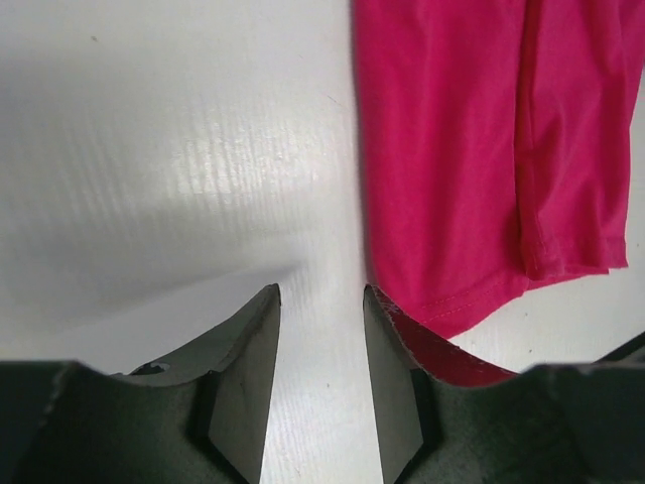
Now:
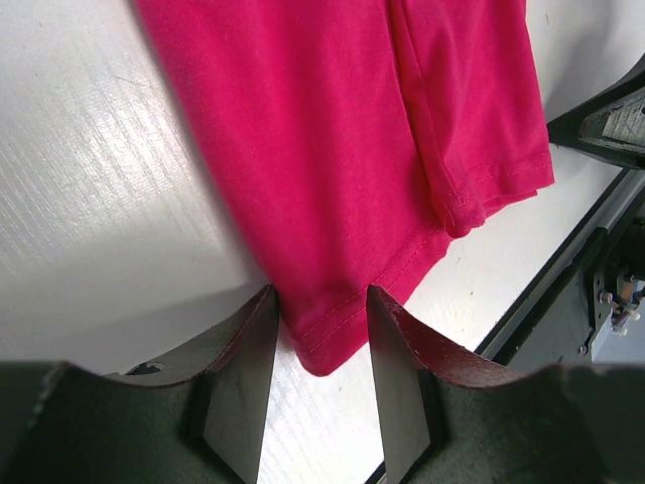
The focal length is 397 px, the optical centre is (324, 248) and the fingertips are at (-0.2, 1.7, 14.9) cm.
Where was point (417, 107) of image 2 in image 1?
[524, 170]
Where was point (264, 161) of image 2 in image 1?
[405, 179]
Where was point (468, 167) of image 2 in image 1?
[555, 232]
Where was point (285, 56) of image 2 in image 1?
[437, 110]
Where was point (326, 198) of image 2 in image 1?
[438, 218]
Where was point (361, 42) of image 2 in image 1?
[493, 112]
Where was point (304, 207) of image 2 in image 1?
[421, 221]
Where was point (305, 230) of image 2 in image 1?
[419, 237]
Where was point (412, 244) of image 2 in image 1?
[496, 277]
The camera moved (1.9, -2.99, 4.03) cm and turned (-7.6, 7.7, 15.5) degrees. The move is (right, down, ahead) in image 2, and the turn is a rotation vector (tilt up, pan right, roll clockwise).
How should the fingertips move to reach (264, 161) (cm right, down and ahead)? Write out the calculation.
Same point in image 1: (405, 179)
Lens distortion: small
Without the rotation = (405, 179) rotated by (7.6, -7.7, -15.5) degrees = (324, 113)
Parallax in x = 324 − 264 = 60 px
Pixels from centre = 324 − 324 = 0 px
Depth = (focal length × move right − pixels from centre × move ahead) / parallax = (397 × 1.9 − 0 × 4.03) / 60 = (754.3 − 0) / 60 = 754.3 / 60 = 12.6 cm
Right of the camera = (x − centre x) × depth / focal length = (264 − 324) × 12.6 / 397 = -1.9 cm
Down from the camera = (y − centre y) × depth / focal length = (161 − 248) × 12.6 / 397 = -2.8 cm
Offset = (right, down, depth) − fingertips = (-1.9, -2.8, 12.6) − (-0.2, 1.7, 14.9) = (-1.7, -4.5, -2.3) cm
Is that point where the fingertips would close? no
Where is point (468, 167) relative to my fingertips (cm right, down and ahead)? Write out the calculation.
Same point in image 1: (555, 232)
Lens distortion: small
Without the rotation = (555, 232) rotated by (7.6, -7.7, -15.5) degrees = (475, 130)
Parallax in y = 130 − 167 = -37 px
Pixels from centre = 130 − 248 = -118 px
Depth = (focal length × move down − pixels from centre × move ahead) / parallax = (397 × (-2.99) − (-118) × 4.03) / (-37) = (-1187.03 − (-475.54)) / (-37) = -711.49 / (-37) = 19.2 cm
Right of the camera = (x − centre x) × depth / focal length = (468 − 324) × 19.2 / 397 = 7.0 cm
Down from the camera = (y − centre y) × depth / focal length = (167 − 248) × 19.2 / 397 = -3.9 cm
Offset = (right, down, depth) − fingertips = (7.0, -3.9, 19.2) − (-0.2, 1.7, 14.9) = (7.2, -5.6, 4.3) cm
Is that point where the fingertips would close? no
